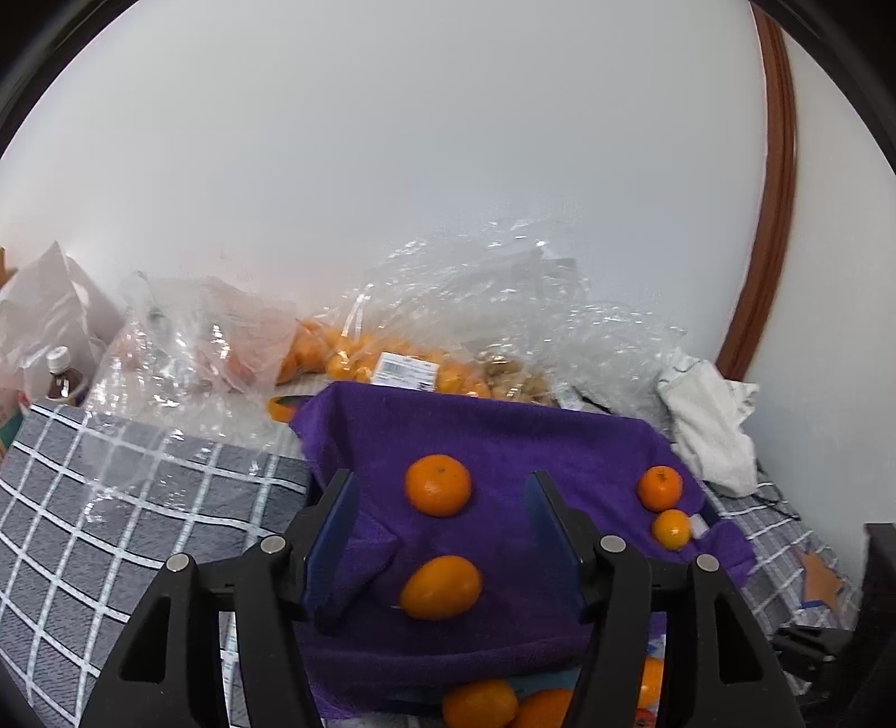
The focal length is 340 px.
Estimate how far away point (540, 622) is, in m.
0.156
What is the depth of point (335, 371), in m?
0.328
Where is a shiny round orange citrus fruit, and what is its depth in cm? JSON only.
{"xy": [437, 481], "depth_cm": 20.5}
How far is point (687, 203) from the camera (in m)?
0.392
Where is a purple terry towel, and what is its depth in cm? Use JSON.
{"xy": [390, 661], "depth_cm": 10.0}
